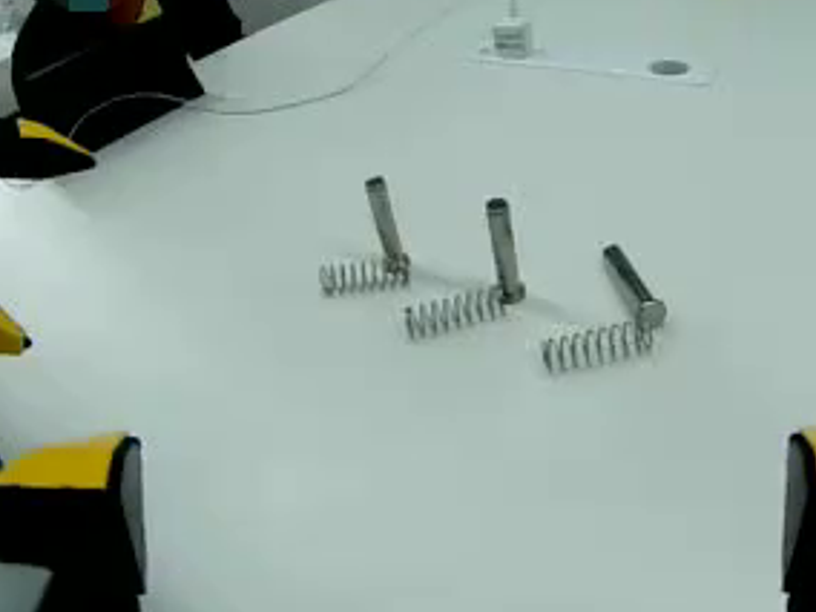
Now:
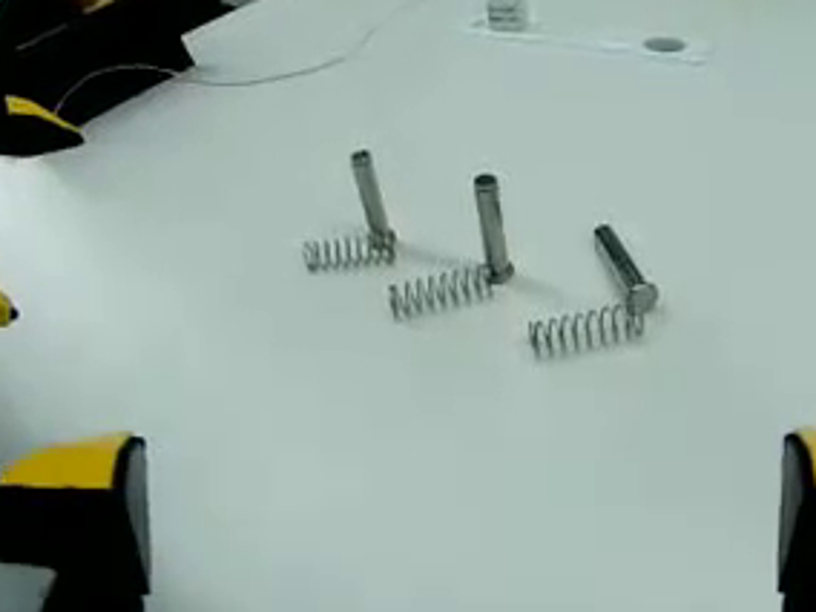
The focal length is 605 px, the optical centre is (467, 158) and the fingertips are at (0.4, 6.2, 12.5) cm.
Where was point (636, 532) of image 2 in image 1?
[645, 538]
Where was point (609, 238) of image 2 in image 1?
[618, 257]
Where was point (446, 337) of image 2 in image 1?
[458, 354]
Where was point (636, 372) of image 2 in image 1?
[645, 384]
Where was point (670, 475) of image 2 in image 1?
[678, 482]
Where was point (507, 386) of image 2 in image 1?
[516, 400]
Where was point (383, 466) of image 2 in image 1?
[399, 480]
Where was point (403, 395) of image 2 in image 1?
[418, 411]
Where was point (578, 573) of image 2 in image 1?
[589, 578]
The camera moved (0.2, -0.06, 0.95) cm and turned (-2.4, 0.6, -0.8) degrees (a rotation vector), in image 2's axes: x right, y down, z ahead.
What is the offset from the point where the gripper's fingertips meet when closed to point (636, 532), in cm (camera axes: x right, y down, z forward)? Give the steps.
Match in image 1: (645, 538)
Lens distortion: too large to triangulate
Depth by eye ≈ 17.7 cm
Right of the camera ≈ 5.9 cm
Down from the camera ≈ 13.1 cm
From the fingertips = (right, down, depth) - fingertips = (5.9, 13.1, 17.7) - (0.4, 6.2, 12.5) = (5.5, 6.9, 5.2) cm
Would the fingertips close on that exact spot? no
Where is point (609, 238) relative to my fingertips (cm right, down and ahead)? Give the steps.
Match in image 1: (618, 257)
Lens distortion: small
With the camera's turn undone = (618, 257) rotated by (2.4, -0.6, 0.8) degrees = (609, 233)
Shift in y = 233 - 238 = -5 px, too small to triangulate
Depth by eye ≈ 30.6 cm
Right of the camera ≈ 7.4 cm
Down from the camera ≈ 4.1 cm
From the fingertips = (right, down, depth) - fingertips = (7.4, 4.1, 30.6) - (0.4, 6.2, 12.5) = (7.0, -2.1, 18.1) cm
Would the fingertips close on that exact spot? no
